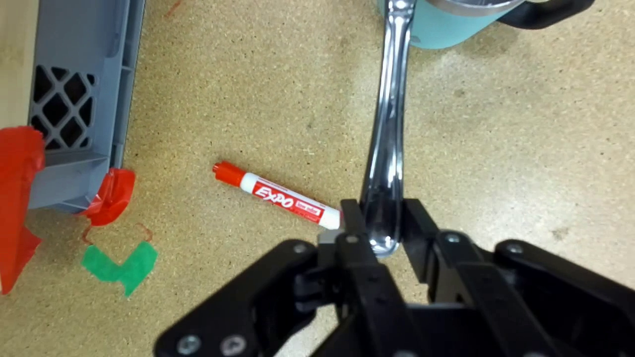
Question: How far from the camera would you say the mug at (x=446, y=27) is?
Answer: 23 centimetres

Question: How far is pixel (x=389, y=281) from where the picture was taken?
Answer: 10 centimetres

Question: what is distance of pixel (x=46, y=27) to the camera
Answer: 24 centimetres

